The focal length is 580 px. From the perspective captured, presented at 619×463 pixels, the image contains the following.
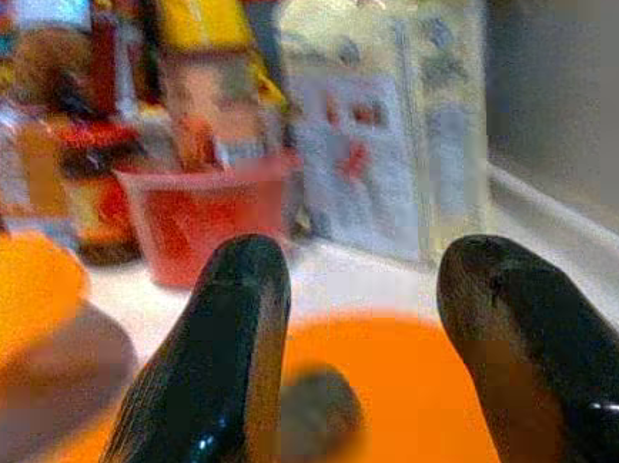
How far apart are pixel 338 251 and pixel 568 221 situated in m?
0.170

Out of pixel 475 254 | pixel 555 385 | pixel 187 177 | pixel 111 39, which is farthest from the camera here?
pixel 111 39

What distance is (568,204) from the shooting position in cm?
41.3

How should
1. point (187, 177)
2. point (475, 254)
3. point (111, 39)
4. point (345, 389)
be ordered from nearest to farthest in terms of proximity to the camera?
point (475, 254) → point (345, 389) → point (187, 177) → point (111, 39)

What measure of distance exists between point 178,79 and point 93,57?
131 mm

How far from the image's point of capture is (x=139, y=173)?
381 millimetres

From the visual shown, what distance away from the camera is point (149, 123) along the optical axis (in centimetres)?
46.5

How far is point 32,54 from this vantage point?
452 millimetres

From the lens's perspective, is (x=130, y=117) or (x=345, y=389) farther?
(x=130, y=117)

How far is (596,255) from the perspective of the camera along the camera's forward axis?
361mm

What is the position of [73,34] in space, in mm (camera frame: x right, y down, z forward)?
(-180, -151, 443)

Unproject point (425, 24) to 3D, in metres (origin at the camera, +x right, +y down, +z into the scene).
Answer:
(0.073, -0.131, 0.359)

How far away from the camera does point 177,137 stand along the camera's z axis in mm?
389

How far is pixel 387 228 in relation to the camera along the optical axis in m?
0.422

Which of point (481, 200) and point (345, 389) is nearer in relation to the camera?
point (345, 389)

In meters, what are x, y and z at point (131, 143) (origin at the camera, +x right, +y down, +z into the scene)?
(-0.135, -0.068, 0.443)

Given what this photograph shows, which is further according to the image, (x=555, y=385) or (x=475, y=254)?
(x=475, y=254)

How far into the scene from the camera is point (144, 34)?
18.50 inches

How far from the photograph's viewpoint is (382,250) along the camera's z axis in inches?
17.10

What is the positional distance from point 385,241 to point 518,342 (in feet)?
1.179

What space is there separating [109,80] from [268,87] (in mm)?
127

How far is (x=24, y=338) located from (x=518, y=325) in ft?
0.612

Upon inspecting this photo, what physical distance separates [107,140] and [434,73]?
24.0cm
